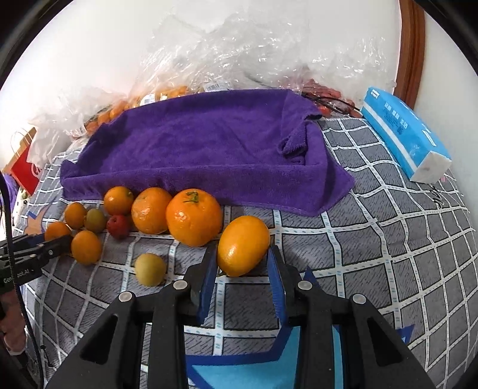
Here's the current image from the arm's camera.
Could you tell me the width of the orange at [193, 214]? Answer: I'd estimate 0.042 m.
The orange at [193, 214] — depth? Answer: Approximately 0.123 m.
